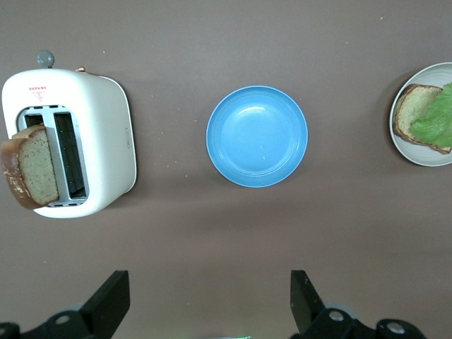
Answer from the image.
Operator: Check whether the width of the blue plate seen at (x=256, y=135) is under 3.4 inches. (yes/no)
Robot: no
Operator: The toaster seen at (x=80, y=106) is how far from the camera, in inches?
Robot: 15.1 inches
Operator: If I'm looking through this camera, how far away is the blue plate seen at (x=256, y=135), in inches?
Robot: 21.6 inches
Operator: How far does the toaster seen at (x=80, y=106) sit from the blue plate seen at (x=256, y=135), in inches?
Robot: 12.3 inches
